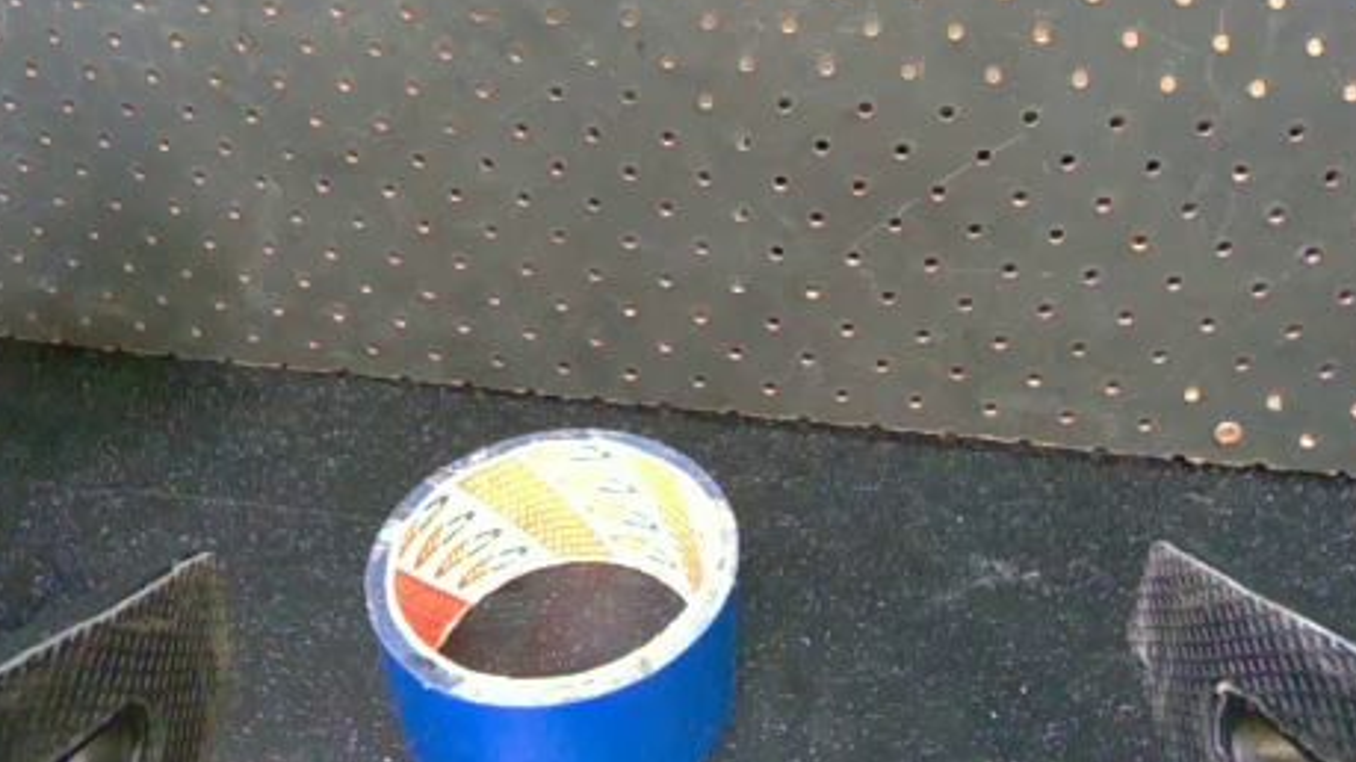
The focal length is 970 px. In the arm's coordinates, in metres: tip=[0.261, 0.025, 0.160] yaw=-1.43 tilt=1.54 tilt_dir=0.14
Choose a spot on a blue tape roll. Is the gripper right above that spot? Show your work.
Blue tape roll: pixel (556, 606)
Going straight down, the gripper lands: below the picture
Error right in the picture ≈ -0.041 m
Error up in the picture ≈ 0.125 m
Picture right, in the arm's axes = (cos(yaw), sin(yaw)) = (cos(-1.43), sin(-1.43)) = (0.140, -0.990)
Picture up, in the arm's axes = (-sin(yaw), cos(yaw)) = (0.990, 0.140)
Move = error right · picture right + error up · picture up = -0.041 · (0.140, -0.990) + 0.125 · (0.990, 0.140) = (0.118, 0.058) m
Target = tip + move = (0.261, 0.025) + (0.118, 0.058) = (0.379, 0.083) m
Length of the move = √(0.118² + 0.058²) = 0.131 m
Lined up (within 0.02 m)? 0.131 ≥ 0.02, so no
